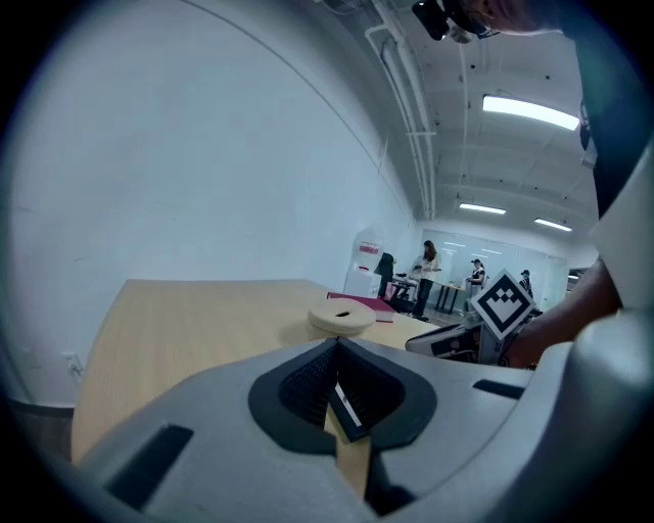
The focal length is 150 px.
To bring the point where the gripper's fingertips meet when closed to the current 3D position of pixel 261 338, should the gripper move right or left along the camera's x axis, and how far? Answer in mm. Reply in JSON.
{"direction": "left", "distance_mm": 183}

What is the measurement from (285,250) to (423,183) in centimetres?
318.1

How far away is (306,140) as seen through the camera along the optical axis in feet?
2.842

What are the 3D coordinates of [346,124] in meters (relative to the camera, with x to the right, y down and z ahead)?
(0.144, -1.273, 1.133)

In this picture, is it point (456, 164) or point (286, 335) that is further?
point (456, 164)

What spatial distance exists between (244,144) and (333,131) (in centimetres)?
79.6

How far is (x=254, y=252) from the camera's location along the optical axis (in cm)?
78.9

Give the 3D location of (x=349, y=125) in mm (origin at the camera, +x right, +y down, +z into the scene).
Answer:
(177, -1302, 1170)

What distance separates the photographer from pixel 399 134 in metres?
2.213

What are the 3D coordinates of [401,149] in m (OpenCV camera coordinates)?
(1.351, -2.190, 2.448)

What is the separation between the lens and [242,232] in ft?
2.334

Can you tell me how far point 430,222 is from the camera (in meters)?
4.587

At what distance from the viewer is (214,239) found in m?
0.607

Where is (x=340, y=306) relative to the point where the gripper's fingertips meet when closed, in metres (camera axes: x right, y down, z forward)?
(0.021, 0.082, 0.347)

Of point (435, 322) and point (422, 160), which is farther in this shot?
point (435, 322)

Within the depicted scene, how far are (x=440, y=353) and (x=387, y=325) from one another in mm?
423

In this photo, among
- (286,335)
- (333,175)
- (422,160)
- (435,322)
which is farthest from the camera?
(435,322)

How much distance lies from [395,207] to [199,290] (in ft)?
9.798

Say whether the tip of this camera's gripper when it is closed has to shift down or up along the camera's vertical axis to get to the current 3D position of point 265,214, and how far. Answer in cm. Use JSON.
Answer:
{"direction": "up", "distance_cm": 32.1}

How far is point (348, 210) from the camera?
143.3 centimetres

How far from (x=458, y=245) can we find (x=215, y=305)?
18.846 feet

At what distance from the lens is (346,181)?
1313 mm

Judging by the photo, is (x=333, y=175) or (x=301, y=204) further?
(x=333, y=175)

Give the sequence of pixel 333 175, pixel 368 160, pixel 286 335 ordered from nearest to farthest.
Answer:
pixel 286 335 → pixel 333 175 → pixel 368 160

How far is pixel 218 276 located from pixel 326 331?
631 millimetres

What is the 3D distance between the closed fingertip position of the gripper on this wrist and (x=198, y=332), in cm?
38.4

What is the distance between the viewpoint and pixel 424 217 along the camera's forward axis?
4698mm
